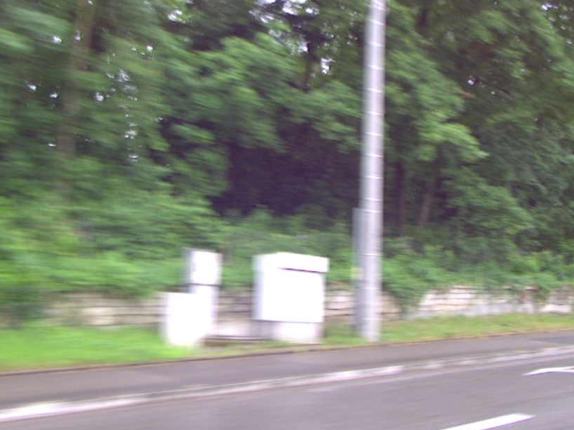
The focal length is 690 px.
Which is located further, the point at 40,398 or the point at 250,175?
the point at 250,175

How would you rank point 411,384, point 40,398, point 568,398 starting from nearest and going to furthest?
point 40,398, point 568,398, point 411,384

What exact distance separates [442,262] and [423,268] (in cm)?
335

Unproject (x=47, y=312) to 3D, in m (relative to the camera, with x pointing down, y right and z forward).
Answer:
(1.71, -4.39, 12.26)

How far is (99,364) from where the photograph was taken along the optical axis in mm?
10668

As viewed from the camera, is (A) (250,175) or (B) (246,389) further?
(A) (250,175)

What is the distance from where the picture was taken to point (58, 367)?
10244 millimetres

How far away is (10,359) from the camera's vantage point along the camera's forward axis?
990 centimetres

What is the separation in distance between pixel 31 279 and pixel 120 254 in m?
3.26

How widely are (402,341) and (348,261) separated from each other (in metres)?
3.39

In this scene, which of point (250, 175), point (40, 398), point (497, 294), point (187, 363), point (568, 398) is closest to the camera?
point (40, 398)

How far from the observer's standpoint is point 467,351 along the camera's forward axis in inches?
566

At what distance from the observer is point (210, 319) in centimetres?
1393

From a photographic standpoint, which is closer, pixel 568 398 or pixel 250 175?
pixel 568 398

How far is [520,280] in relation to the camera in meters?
23.5

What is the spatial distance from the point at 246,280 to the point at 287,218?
8.64m

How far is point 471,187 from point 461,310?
3785 mm

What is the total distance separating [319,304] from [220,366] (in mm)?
4984

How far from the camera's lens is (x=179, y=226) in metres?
16.5

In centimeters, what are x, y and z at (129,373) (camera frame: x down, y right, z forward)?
(227, -236, 1006)

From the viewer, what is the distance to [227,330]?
15.0 meters

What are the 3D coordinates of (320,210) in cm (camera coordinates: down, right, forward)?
(-15, 112, 2452)

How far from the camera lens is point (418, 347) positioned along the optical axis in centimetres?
1497
